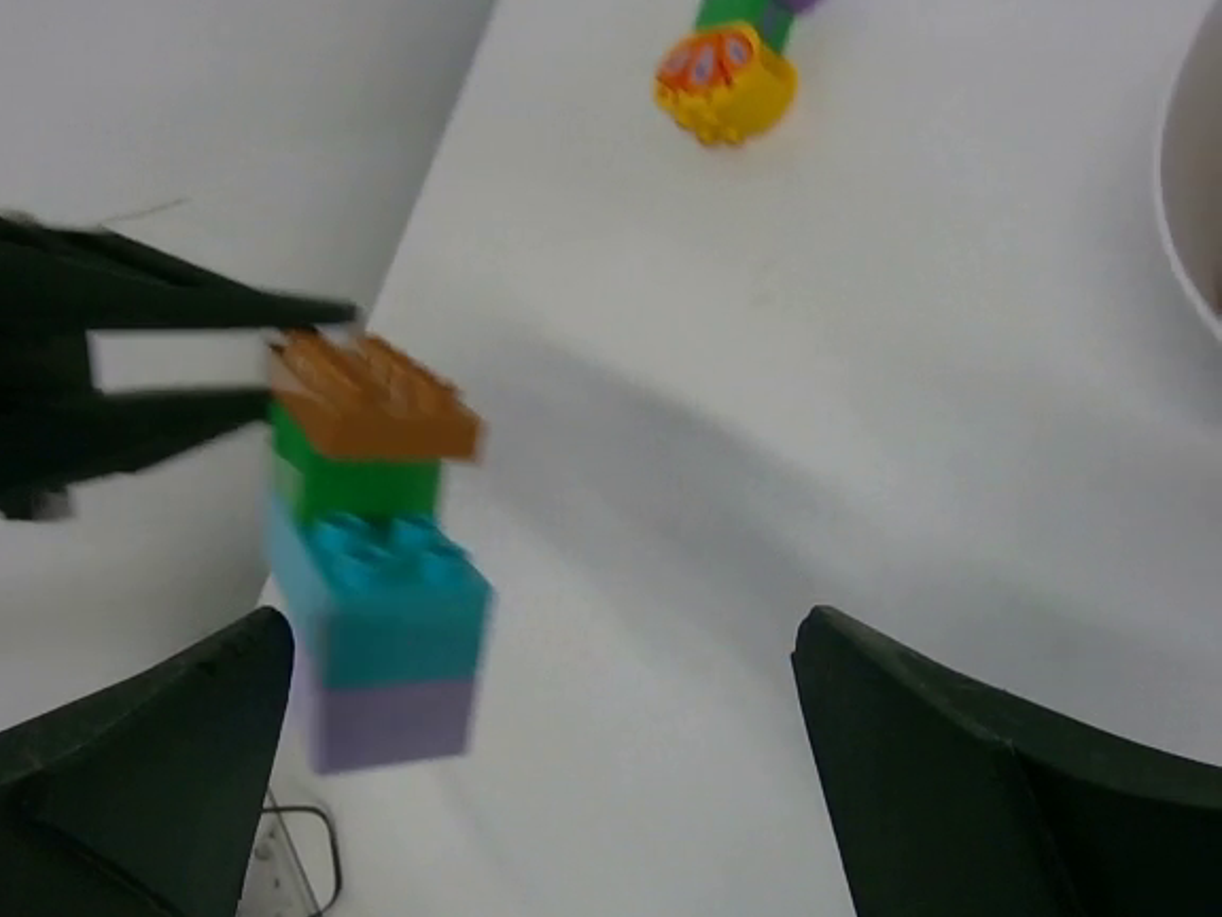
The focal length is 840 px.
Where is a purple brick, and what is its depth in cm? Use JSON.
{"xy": [399, 724], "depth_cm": 16.4}
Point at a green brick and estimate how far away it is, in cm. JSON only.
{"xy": [319, 487], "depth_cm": 16.7}
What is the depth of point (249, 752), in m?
0.12
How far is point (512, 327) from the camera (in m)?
0.51
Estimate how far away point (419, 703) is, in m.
0.16
